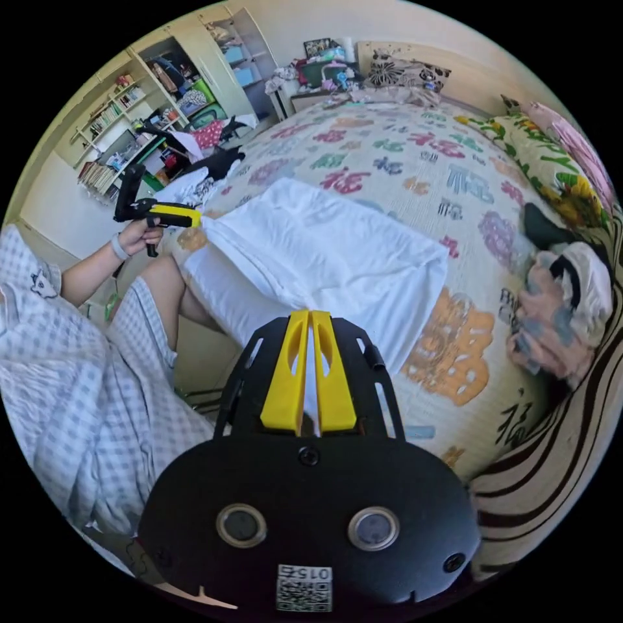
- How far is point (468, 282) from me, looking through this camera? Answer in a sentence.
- Relative to the camera, point (468, 282) sits at a depth of 8.6 in.
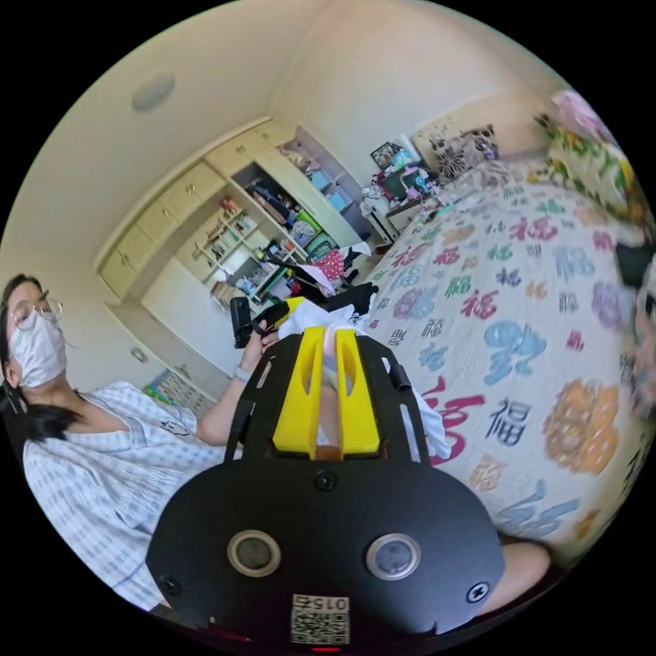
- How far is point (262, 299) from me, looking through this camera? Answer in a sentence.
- Relative to the camera, point (262, 299) sits at a depth of 91.3 in.
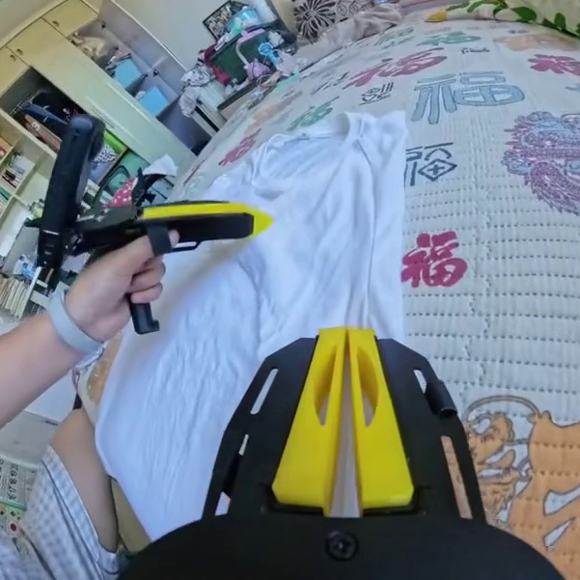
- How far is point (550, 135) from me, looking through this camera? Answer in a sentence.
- Relative to the camera, point (550, 135) sits at a depth of 5.4 in.
